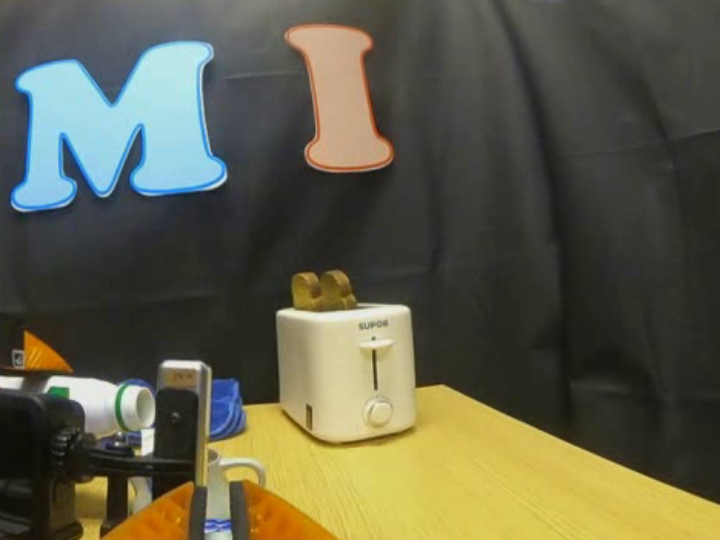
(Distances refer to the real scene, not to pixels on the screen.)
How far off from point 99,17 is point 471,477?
0.980 m

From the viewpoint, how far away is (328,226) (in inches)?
30.03

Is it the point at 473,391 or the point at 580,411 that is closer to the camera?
the point at 580,411

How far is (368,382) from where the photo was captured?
50.5 cm

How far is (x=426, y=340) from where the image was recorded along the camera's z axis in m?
0.781

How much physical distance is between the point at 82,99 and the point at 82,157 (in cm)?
12.8

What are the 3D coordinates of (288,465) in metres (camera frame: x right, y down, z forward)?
(-0.059, 0.218, 0.444)

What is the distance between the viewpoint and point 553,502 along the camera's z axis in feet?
0.996

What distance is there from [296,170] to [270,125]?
9.4 centimetres

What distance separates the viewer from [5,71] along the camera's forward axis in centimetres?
64.0

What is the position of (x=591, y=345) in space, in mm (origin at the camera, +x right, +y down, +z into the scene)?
(342, 115, 642)

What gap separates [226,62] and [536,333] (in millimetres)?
699

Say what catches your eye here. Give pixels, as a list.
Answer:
- bottle (91, 396)

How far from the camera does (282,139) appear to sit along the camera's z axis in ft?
2.455

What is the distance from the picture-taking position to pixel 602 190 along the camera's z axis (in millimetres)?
641

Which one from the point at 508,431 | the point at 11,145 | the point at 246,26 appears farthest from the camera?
the point at 246,26

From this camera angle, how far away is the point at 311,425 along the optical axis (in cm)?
51.8

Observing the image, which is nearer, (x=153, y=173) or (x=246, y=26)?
(x=153, y=173)
